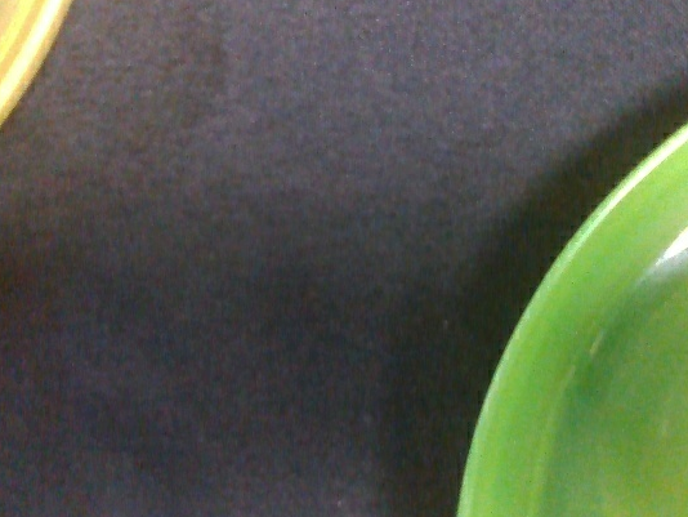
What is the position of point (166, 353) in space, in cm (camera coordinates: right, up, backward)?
(-3.2, -1.7, -14.2)

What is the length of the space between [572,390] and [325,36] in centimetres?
7.6

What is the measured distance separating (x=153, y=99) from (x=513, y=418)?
3.28 inches

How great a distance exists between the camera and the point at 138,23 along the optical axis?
14.2 centimetres

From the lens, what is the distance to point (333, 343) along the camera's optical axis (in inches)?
5.53

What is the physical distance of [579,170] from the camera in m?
0.14

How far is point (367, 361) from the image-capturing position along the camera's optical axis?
140 mm

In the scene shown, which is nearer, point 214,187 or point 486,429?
point 486,429

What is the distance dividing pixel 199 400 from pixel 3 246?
0.04 meters

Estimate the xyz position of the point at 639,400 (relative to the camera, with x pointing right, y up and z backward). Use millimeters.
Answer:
(51, -25, -136)

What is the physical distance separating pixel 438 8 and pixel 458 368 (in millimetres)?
64

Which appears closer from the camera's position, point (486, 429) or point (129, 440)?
point (486, 429)

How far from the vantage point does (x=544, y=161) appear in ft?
0.45

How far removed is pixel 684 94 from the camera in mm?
137

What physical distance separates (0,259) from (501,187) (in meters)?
0.09

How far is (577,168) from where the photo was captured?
0.454ft

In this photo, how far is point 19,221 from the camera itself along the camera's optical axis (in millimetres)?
143

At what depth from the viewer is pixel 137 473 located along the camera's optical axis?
14.2cm

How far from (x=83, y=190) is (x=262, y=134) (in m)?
0.03

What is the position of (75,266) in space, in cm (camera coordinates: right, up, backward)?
(-4.8, -0.1, -14.2)
